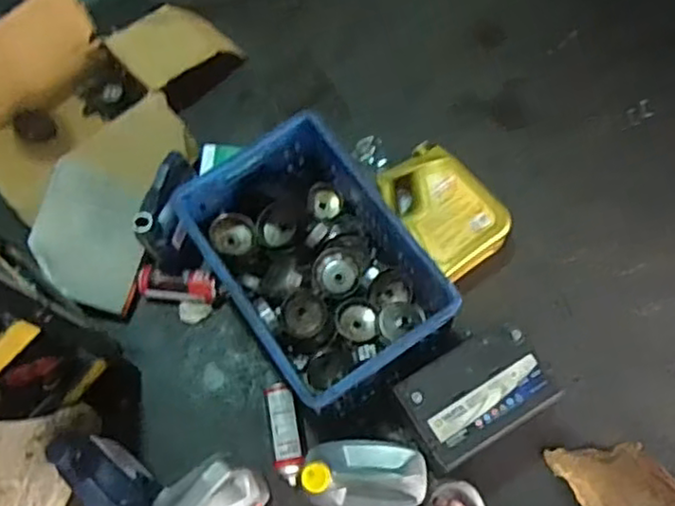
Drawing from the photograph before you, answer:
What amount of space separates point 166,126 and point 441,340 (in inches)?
30.23

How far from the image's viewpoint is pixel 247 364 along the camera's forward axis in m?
1.422

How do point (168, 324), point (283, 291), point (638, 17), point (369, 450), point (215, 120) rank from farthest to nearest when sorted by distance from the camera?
point (638, 17) > point (215, 120) > point (168, 324) > point (283, 291) > point (369, 450)

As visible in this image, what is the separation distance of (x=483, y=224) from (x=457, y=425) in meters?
0.432

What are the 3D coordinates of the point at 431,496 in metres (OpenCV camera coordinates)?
(0.177, 0.457, 1.263)

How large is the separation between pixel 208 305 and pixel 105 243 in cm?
25.4

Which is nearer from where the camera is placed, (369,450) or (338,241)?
(369,450)

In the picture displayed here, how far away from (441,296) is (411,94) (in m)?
0.576

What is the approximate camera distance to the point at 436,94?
5.211 ft

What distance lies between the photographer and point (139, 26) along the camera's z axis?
161.1 cm

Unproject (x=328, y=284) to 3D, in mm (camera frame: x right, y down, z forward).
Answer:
(-18, 63, 1353)

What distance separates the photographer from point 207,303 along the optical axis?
56.62 inches

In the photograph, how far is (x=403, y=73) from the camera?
1.597 metres

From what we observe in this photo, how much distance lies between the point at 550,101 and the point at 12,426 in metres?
1.434

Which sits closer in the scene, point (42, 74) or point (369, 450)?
point (369, 450)

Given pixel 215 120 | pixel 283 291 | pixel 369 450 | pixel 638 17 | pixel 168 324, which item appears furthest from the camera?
pixel 638 17

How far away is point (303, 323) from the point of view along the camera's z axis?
1.354 meters

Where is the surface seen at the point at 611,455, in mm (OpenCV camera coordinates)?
(536, 396, 1316)

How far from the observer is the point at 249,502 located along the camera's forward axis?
3.910 ft

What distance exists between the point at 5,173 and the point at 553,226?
1.214m

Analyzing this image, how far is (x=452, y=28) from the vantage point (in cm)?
161.8

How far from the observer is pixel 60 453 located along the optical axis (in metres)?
1.183

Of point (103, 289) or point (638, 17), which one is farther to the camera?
point (638, 17)
